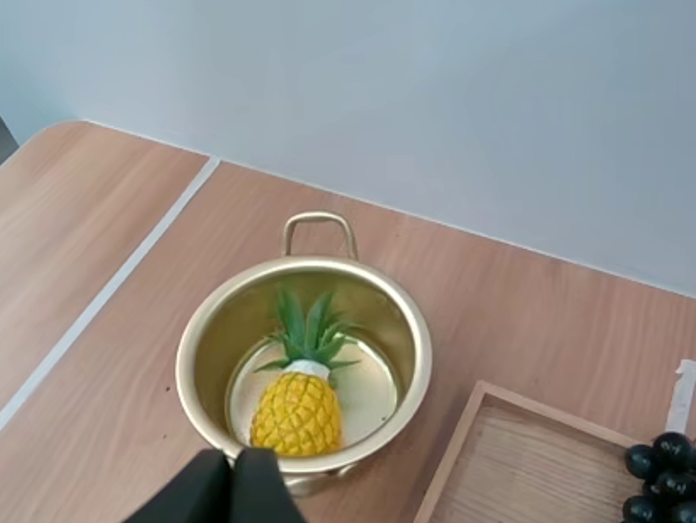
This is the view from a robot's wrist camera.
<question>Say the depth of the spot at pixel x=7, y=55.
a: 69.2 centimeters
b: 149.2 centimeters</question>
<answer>a</answer>
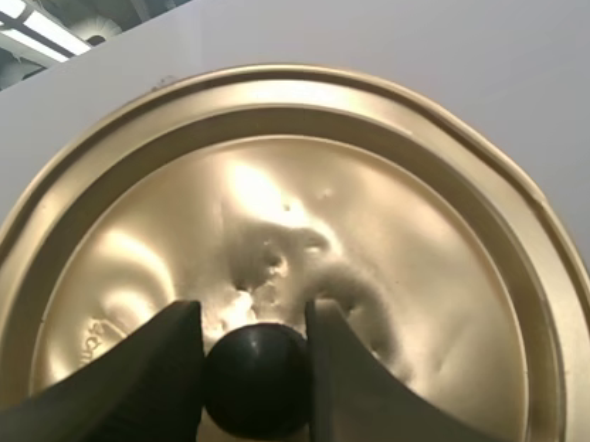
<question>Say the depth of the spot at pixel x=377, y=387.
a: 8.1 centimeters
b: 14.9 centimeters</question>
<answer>a</answer>
